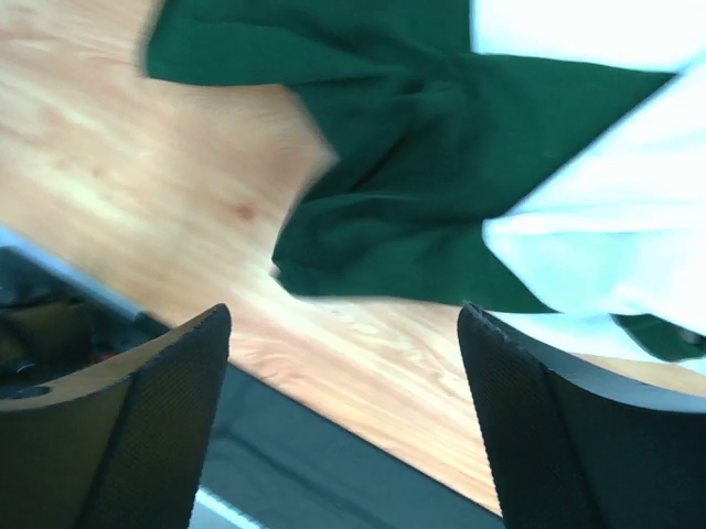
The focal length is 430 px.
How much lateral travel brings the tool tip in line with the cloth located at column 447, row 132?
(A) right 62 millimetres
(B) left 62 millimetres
A
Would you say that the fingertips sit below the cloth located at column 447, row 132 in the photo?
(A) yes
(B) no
A
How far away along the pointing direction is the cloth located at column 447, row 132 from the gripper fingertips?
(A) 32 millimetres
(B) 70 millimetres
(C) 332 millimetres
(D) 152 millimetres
D
